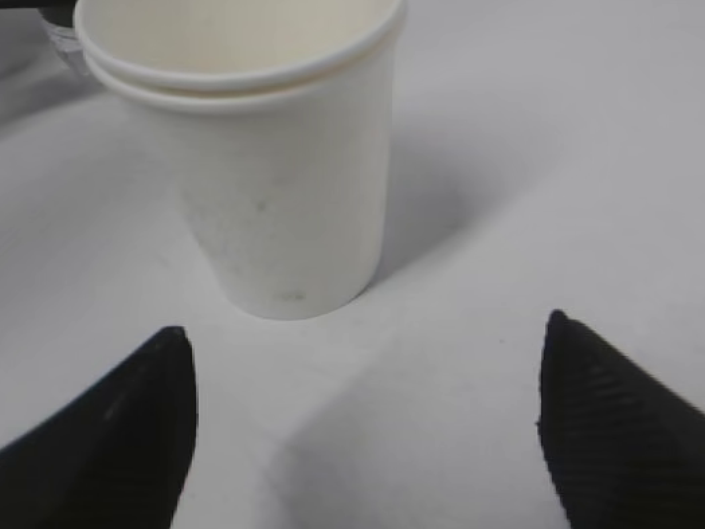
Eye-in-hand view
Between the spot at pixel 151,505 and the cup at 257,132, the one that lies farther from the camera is the cup at 257,132.
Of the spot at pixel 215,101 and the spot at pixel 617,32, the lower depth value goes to the spot at pixel 215,101.
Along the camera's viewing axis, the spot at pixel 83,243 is 227 millimeters out.
